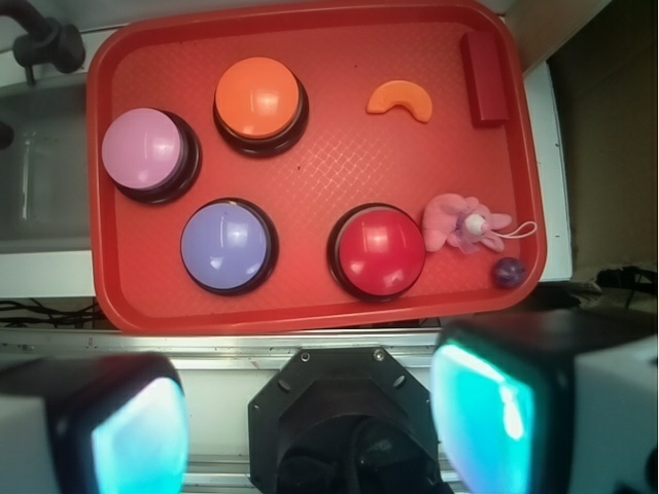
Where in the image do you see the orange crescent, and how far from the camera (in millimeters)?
(401,100), 317 millimeters

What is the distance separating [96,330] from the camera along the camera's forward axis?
313mm

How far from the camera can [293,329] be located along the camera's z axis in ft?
1.001

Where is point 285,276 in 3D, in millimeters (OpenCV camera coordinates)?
(-25, 23, 315)

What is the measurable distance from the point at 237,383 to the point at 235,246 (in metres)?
0.126

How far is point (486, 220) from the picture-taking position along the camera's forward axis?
287 millimetres

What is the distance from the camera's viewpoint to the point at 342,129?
1.064 ft

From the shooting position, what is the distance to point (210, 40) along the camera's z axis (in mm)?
332

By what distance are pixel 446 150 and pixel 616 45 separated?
7.04 inches

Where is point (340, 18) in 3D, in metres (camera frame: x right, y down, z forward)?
(0.027, -0.233, 0.327)

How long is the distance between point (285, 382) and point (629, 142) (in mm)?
355

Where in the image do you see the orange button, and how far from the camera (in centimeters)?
(257,98), 29.2 centimeters

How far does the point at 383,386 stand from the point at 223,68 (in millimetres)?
327

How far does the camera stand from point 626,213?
27.1 centimetres

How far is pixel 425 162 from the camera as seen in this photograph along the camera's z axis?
0.323 meters

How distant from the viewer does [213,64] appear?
330 millimetres
